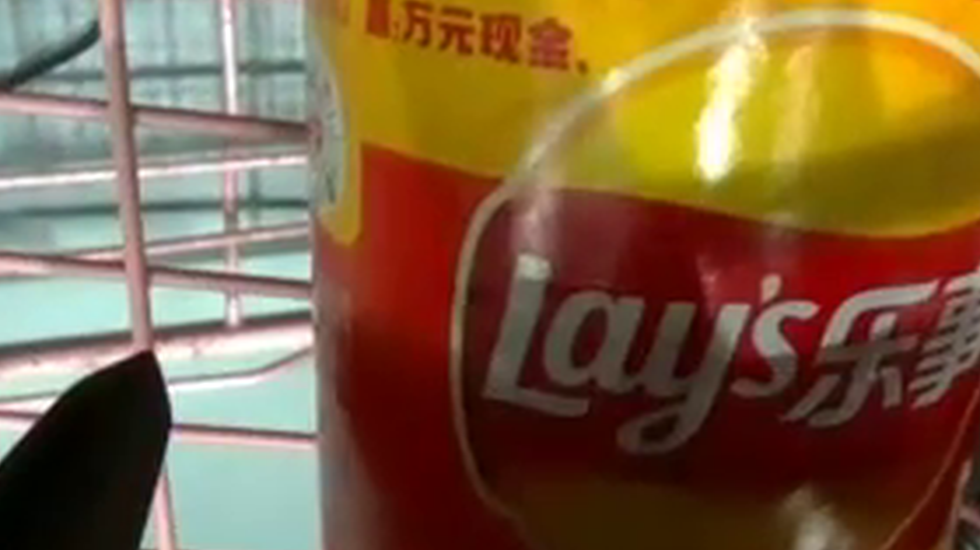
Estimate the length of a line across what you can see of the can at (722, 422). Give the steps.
Physical size ≈ 5.9 cm
Endpoints: (323, 422), (978, 422)
Apparent size = 978 − 323 = 655 px
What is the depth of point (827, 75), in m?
0.08
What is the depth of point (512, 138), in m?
0.08
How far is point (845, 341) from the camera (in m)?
0.09
